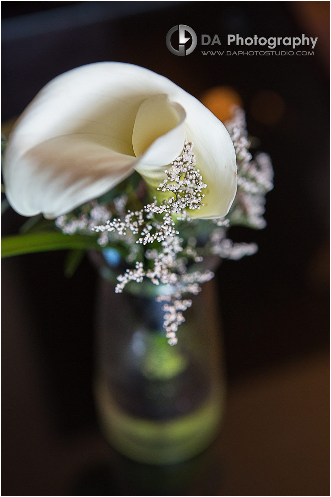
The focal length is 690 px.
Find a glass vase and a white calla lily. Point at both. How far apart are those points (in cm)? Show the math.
Glass vase: pixel (157, 374), depth ≈ 42.3 cm
White calla lily: pixel (112, 139), depth ≈ 31.2 cm
Offset in the image plane ≈ 12.8 cm
Depth offset = 42.3 − 31.2 = 11.1 cm
Distance = √(offset in the image plane² + depth offset²) = √(12.8² + 11.1²) = 16.9 cm
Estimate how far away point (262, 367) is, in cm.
45.7
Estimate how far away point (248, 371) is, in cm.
45.8
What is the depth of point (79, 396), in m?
0.45
